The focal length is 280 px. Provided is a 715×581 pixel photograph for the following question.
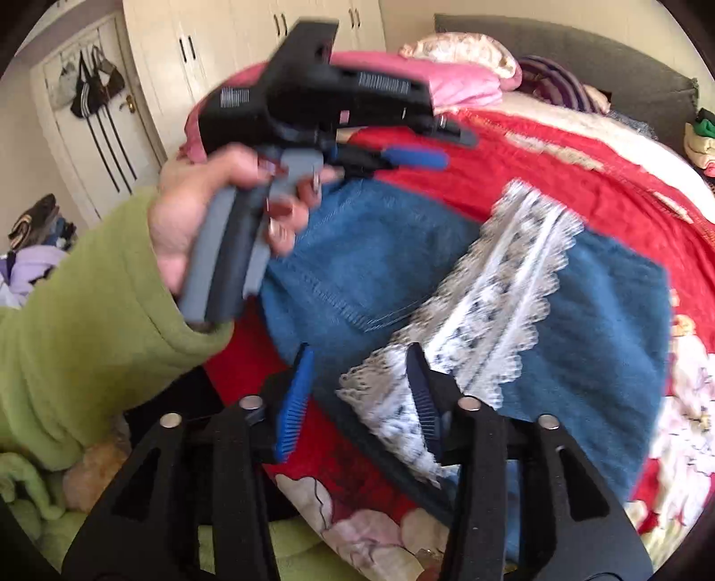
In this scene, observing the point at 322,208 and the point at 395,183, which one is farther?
the point at 395,183

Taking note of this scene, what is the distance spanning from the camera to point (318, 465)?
0.134 meters

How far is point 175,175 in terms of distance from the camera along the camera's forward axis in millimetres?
557

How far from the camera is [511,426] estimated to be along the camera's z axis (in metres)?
0.068

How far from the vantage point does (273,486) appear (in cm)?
13.3

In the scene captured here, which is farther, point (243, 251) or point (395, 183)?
point (395, 183)

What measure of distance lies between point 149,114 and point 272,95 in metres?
2.237

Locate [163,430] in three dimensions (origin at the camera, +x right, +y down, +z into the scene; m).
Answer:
(-0.057, 0.043, 0.057)

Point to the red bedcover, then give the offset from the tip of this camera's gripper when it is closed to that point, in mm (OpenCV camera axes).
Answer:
(558,165), offset (293, -212, 166)

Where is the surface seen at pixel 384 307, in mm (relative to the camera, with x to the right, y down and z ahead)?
(18, 14, 176)

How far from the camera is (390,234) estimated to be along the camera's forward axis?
20.6 cm

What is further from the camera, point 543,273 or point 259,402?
point 543,273

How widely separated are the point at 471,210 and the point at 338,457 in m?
0.232

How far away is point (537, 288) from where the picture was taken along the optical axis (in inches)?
5.54

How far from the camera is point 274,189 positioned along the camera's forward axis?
0.138 metres

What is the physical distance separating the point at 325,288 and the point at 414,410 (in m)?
0.098

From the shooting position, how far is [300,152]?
14.2 centimetres

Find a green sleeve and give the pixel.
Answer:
(90,322)

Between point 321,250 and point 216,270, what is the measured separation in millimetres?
82

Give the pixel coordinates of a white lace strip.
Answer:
(500, 286)
